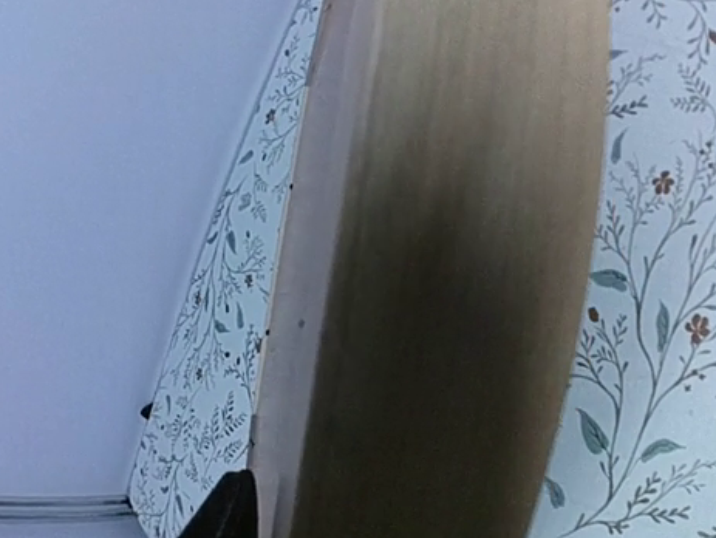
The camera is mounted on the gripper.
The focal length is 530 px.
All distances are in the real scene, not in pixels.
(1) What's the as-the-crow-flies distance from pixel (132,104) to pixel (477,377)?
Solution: 0.580 m
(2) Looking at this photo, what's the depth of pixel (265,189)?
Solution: 0.560 m
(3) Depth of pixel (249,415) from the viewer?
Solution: 0.526 m
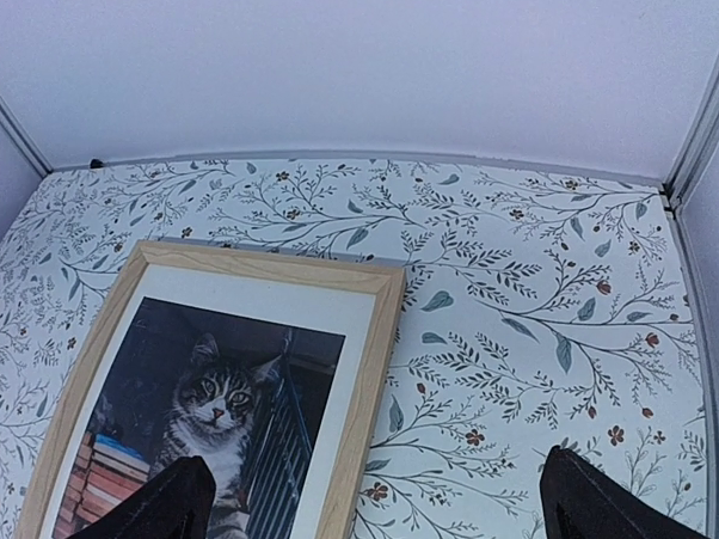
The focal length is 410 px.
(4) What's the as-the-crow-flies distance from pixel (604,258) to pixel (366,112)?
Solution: 0.332 m
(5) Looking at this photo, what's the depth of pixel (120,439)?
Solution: 0.337 m
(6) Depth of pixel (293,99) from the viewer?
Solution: 0.495 m
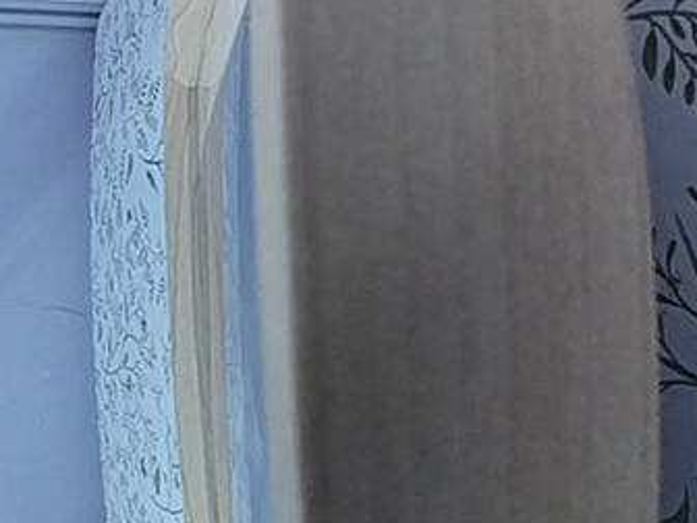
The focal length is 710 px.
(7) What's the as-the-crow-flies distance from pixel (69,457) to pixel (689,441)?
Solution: 0.806 m
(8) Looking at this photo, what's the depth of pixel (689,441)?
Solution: 0.125 m
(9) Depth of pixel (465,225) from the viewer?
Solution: 0.050 m
